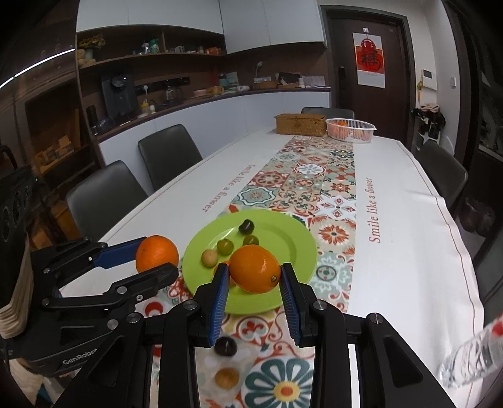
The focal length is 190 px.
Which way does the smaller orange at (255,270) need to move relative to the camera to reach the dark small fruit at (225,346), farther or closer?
farther

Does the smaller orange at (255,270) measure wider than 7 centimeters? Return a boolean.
false

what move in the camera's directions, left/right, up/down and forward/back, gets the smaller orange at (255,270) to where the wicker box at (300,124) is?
right 23.4 centimeters / up 49.8 centimeters / forward 77.9 centimeters

